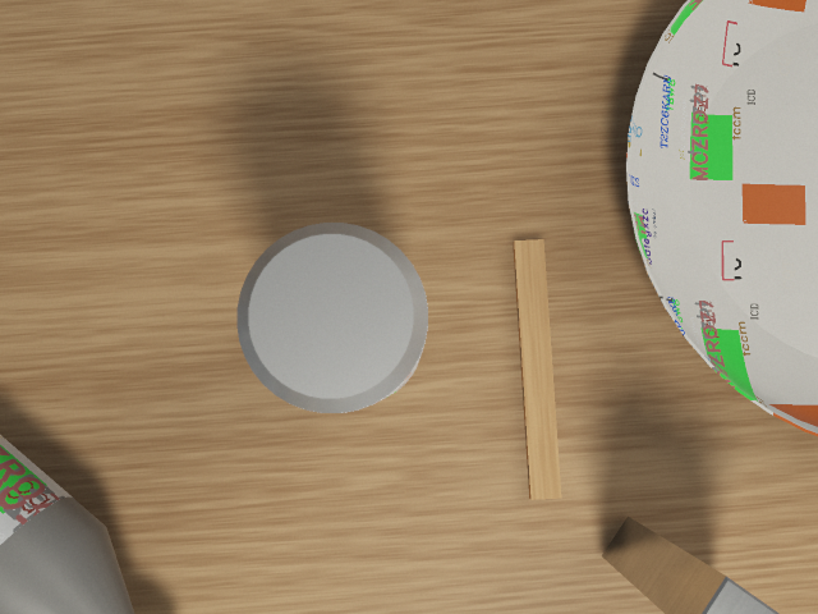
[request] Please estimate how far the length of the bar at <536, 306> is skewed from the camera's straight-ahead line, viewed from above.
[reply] 1°
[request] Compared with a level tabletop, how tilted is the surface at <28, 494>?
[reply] 67°
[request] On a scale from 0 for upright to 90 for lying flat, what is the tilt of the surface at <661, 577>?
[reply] 0°
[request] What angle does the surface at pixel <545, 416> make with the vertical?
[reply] 90°
